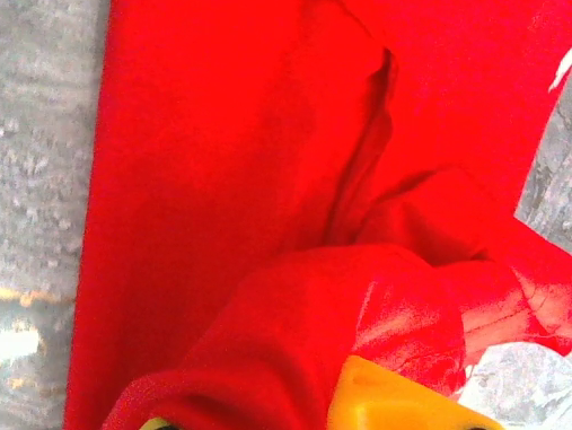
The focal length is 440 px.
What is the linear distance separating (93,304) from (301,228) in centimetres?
7.8

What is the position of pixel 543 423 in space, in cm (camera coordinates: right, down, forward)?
(29.6, 24.1, 48.5)

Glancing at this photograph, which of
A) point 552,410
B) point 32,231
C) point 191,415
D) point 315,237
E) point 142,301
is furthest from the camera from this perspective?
point 552,410

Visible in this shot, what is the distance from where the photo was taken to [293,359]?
3.10 inches

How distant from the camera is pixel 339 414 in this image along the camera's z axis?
0.067 m

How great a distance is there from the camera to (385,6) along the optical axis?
6.16 inches

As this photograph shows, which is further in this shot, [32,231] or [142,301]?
[142,301]

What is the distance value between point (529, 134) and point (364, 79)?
12.1 cm

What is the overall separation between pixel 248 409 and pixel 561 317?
17.2cm

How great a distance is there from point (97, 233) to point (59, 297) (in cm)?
2.6

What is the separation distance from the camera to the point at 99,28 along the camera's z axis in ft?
0.413

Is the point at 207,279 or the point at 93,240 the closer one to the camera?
the point at 93,240

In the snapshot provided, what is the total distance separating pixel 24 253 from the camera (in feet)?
0.449

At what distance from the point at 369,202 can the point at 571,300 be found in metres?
0.099

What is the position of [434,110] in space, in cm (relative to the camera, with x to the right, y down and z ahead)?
(6.6, -4.6, 19.1)

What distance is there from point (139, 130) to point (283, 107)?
5.1cm

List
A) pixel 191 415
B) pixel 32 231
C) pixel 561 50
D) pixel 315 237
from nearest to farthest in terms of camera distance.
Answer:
1. pixel 191 415
2. pixel 32 231
3. pixel 315 237
4. pixel 561 50

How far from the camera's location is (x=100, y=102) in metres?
0.131

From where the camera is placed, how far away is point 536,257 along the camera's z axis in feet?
0.577

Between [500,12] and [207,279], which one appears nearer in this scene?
[207,279]

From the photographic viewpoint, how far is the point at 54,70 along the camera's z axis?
124 mm

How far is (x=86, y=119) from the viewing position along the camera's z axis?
0.133 m

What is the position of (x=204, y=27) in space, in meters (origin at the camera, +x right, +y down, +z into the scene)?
(-0.025, -0.057, 0.137)
